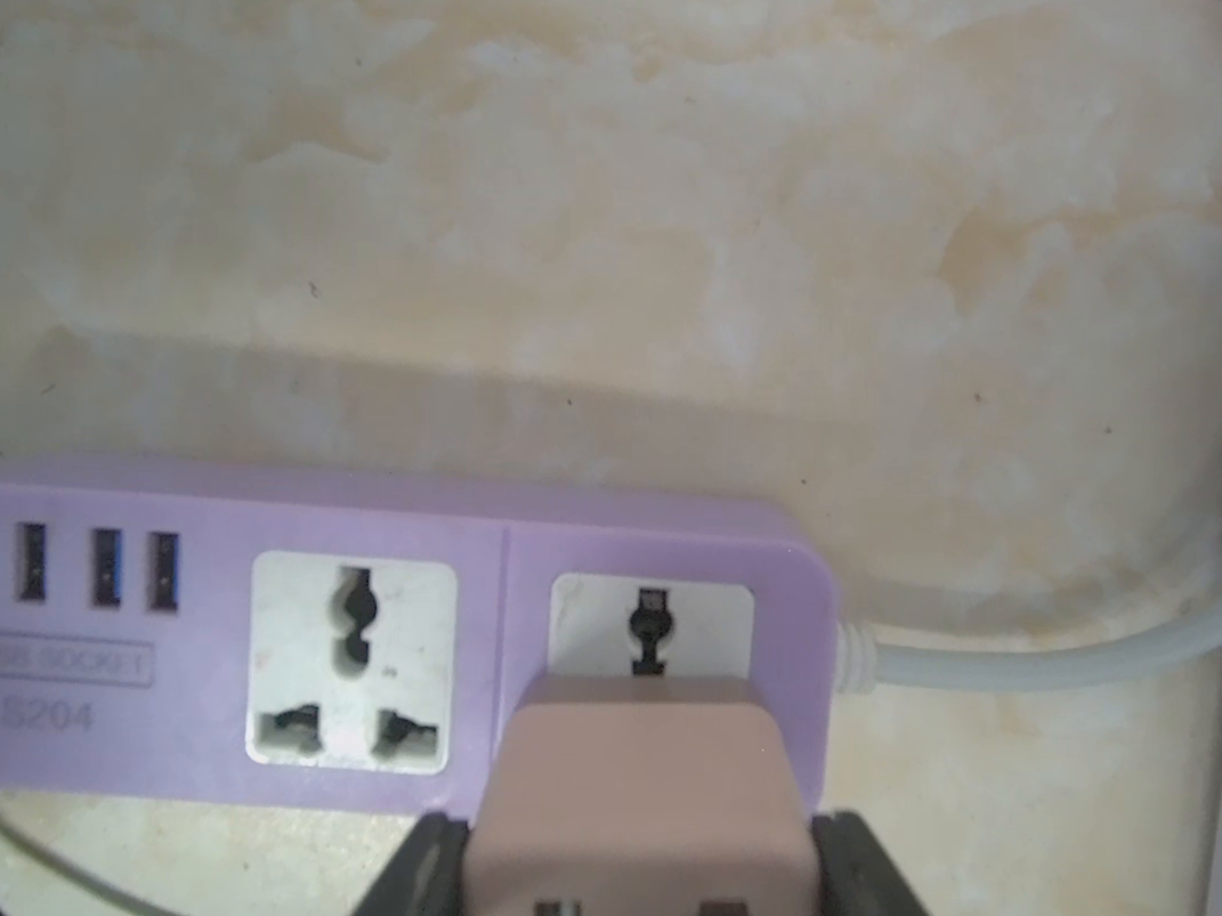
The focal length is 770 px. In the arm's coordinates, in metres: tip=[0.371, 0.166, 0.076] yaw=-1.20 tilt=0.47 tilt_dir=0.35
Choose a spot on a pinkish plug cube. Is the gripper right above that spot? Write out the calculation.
Pinkish plug cube: pixel (638, 795)
Going straight down, the gripper lands at: (643, 800)
Error right in the image ≈ -0.001 m
Error up in the image ≈ 0.004 m
Image right, in the arm's axes = (cos(yaw), sin(yaw)) = (cos(-1.20), sin(-1.20)) = (0.362, -0.932)
Image up, in the arm's axes = (-sin(yaw), cos(yaw)) = (0.932, 0.362)
Move = error right × image right + error up × image up = -0.001 × (0.362, -0.932) + 0.004 × (0.932, 0.362) = (0.003, 0.002) m
Target = tip + move = (0.371, 0.166) + (0.003, 0.002) = (0.374, 0.168) m
Length of the move = √(0.003² + 0.002²) = 0.004 m
Lined up (within 0.02 m)? 0.004 < 0.02, so yes
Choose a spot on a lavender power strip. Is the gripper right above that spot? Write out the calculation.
Lavender power strip: pixel (87, 726)
Going straight down, the gripper lands at: (643, 800)
Error right in the image ≈ -0.091 m
Error up in the image ≈ -0.004 m
Image right, in the arm's axes = (cos(yaw), sin(yaw)) = (cos(-1.20), sin(-1.20)) = (0.362, -0.932)
Image up, in the arm's axes = (-sin(yaw), cos(yaw)) = (0.932, 0.362)
Move = error right × image right + error up × image up = -0.091 × (0.362, -0.932) + (-0.004) × (0.932, 0.362) = (-0.037, 0.083) m
Target = tip + move = (0.371, 0.166) + (-0.037, 0.083) = (0.334, 0.249) m
Length of the move = √((-0.037)² + 0.083²) = 0.091 m
Lined up (within 0.02 m)? 0.091 ≥ 0.02, so no
